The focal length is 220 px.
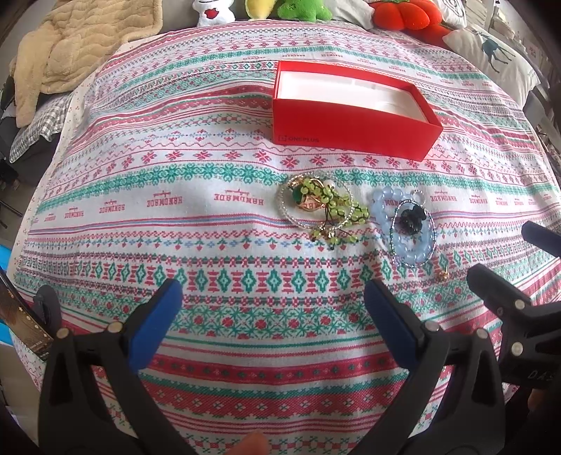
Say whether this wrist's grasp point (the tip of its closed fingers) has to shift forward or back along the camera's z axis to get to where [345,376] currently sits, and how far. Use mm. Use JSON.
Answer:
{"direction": "back", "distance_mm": 20}

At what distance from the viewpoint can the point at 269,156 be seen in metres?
0.203

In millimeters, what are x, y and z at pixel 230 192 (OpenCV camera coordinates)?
(-35, -24, 178)

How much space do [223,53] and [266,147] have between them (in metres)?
0.279

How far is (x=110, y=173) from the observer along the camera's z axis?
0.600 feet

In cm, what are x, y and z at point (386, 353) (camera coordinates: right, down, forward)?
(8.1, 9.4, 11.5)

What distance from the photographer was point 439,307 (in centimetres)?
13.0

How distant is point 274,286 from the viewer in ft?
0.479

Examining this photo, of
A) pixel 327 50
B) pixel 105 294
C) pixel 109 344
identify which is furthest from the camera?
pixel 327 50

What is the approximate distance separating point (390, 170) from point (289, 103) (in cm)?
12.3

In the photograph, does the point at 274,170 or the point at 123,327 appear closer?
the point at 123,327

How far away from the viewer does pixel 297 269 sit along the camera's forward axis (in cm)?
15.3

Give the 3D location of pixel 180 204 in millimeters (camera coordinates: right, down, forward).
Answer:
(-79, -14, 175)

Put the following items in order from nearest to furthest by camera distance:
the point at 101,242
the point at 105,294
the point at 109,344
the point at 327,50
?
the point at 109,344, the point at 105,294, the point at 101,242, the point at 327,50

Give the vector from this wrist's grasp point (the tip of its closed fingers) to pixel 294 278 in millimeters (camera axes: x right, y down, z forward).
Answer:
(17, 6, 19)

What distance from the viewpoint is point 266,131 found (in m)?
0.218

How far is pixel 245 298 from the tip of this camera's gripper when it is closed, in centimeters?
2.8

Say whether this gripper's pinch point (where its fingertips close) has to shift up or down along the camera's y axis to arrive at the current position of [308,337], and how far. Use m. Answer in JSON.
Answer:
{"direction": "down", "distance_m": 0.042}

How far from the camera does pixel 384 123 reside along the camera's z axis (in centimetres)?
16.9

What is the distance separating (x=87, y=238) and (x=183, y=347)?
15.7cm

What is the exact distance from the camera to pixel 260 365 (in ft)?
0.382

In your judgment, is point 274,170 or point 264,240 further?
point 274,170

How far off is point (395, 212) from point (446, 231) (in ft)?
0.208

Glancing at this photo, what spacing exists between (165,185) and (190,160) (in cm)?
3.3

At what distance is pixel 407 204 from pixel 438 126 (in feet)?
0.301

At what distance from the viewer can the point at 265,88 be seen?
0.817 ft

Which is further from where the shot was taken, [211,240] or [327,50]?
[327,50]
